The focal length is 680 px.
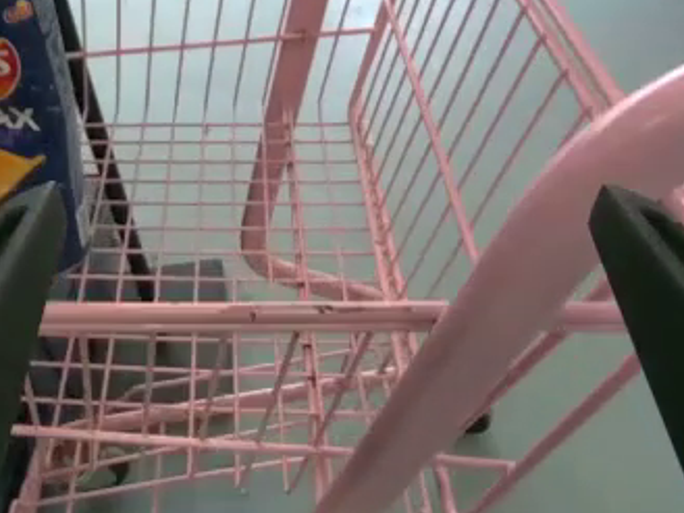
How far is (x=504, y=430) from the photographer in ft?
3.480

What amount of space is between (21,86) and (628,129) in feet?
0.918

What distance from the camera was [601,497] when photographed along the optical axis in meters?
0.995

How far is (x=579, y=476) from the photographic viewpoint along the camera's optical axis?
3.318ft

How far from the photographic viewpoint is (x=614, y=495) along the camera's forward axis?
39.29 inches

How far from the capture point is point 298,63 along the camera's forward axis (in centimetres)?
56.3

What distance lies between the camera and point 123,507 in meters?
0.904

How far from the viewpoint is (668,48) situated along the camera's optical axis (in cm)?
182.3

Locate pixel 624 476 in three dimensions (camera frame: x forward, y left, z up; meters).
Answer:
(1.014, -0.392, -0.310)

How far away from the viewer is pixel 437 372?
20.4 cm

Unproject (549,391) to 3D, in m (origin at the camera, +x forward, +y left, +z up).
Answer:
(1.100, -0.315, -0.208)

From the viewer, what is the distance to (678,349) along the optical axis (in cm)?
10.2

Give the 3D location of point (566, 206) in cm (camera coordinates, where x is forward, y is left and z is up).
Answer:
(16.0, -5.0, 1.1)

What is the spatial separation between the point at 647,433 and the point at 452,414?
95.1 cm
